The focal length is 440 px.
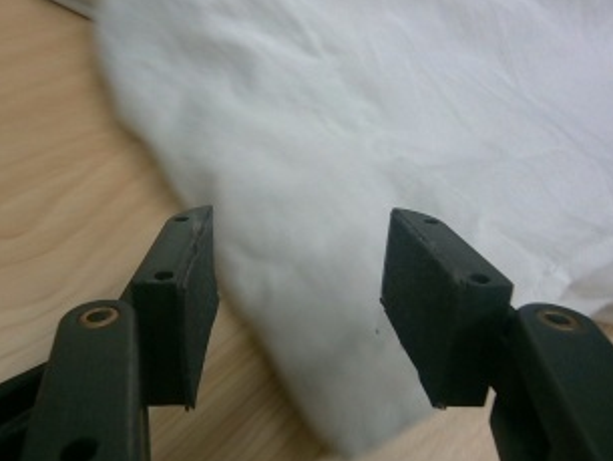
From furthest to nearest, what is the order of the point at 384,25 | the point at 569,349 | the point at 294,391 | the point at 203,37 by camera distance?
the point at 384,25 → the point at 203,37 → the point at 294,391 → the point at 569,349

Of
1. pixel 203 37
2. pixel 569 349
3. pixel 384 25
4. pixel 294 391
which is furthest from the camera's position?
pixel 384 25

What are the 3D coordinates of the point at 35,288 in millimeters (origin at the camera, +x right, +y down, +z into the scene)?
(-83, 18, 126)

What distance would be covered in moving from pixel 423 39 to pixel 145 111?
154mm

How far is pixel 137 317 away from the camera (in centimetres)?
6.8

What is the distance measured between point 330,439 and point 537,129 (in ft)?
0.62

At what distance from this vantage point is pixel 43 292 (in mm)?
126

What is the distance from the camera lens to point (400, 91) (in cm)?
21.0

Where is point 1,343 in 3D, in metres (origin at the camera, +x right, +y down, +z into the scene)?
(-0.087, 0.032, 0.116)

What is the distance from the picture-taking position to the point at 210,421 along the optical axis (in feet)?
0.40

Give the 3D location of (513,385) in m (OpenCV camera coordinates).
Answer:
(0.031, 0.024, 0.070)

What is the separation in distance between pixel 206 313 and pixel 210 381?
0.05 metres

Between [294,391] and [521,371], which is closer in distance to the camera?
[521,371]

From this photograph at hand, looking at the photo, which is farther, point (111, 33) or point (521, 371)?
point (111, 33)

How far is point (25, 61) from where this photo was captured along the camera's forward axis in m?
0.17

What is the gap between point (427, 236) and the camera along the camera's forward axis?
0.290ft

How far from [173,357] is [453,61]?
0.22 metres

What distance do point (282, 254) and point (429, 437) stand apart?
0.07 metres

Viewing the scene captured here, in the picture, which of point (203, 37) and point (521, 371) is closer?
point (521, 371)

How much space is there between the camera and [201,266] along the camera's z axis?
0.284 feet

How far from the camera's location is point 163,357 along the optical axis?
0.07 m

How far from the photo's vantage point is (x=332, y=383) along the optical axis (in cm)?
12.8

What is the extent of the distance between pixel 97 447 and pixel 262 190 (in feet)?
0.36
